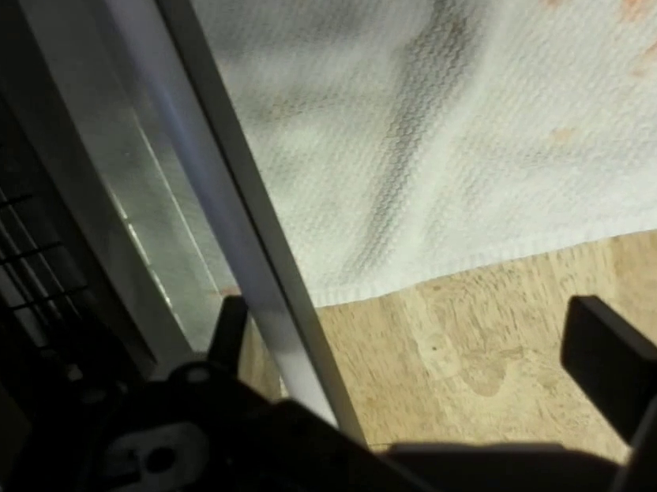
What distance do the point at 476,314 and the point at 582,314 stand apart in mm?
218

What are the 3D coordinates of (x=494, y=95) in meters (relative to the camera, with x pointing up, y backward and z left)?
(0.077, -0.300, -0.084)

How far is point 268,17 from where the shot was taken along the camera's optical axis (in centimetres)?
28.2

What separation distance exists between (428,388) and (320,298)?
10.4 cm

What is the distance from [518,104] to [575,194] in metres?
0.063

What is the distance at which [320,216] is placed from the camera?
0.331 m

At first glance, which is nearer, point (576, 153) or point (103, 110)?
point (103, 110)

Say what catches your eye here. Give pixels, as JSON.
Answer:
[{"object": "bar handle", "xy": [203, 170]}, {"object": "wire rack", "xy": [6, 218]}]

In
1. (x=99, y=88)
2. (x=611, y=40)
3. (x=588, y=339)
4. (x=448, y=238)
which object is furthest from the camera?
(x=448, y=238)

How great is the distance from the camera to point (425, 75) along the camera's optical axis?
0.294m

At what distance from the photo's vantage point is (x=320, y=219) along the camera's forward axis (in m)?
0.332

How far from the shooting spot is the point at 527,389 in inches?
15.55

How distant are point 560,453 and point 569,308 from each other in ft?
0.234

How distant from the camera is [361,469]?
82mm

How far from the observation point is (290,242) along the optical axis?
0.338 meters

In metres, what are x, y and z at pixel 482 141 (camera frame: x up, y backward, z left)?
(0.055, -0.311, -0.081)

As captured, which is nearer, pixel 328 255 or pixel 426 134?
pixel 426 134

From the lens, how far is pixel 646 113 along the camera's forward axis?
30.5 centimetres
